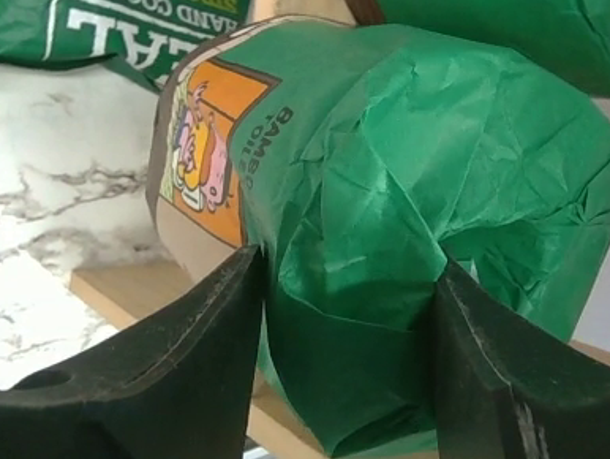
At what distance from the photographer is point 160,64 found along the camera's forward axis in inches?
14.87

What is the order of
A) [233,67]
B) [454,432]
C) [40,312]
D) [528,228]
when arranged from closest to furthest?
[454,432], [528,228], [233,67], [40,312]

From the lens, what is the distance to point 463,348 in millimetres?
87

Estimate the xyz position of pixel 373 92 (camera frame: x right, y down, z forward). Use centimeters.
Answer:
(1.4, -2.7, 12.1)

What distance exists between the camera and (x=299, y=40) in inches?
6.57

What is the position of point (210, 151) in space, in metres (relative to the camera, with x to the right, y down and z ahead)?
(-0.025, -0.021, 0.167)

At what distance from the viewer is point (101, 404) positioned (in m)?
0.06

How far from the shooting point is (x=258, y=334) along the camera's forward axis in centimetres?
14.2

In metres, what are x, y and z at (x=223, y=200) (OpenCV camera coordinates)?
(-0.021, -0.008, 0.162)

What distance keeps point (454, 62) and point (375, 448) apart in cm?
8.5

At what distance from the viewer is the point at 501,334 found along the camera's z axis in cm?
8.9

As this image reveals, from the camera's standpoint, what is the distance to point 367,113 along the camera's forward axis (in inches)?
4.68

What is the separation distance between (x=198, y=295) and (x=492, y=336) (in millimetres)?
53

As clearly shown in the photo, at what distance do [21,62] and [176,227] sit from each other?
7.98 inches

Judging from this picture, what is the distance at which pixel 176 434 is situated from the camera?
3.39 inches

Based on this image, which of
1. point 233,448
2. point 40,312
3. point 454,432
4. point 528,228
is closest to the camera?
point 454,432

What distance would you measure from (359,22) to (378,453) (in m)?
0.18

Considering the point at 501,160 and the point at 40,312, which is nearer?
the point at 501,160

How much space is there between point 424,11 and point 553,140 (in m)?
0.10

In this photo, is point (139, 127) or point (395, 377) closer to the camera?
point (395, 377)

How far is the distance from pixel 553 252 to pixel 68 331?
367 mm

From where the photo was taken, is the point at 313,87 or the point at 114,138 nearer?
the point at 313,87

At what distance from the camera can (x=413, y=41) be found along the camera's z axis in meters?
0.13
